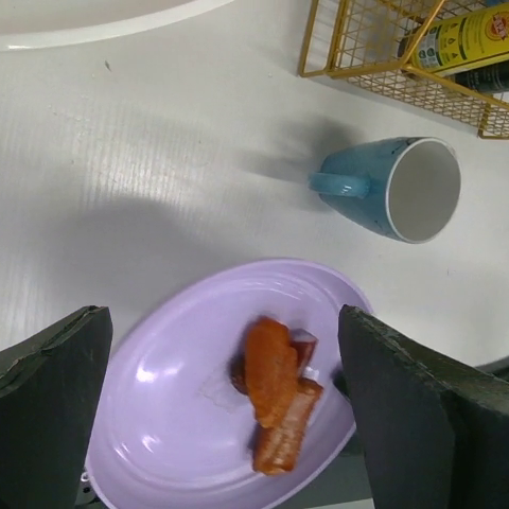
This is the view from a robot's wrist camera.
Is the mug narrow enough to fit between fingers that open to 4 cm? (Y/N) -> N
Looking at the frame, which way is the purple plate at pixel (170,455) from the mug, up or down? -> down
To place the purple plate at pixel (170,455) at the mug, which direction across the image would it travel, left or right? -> right
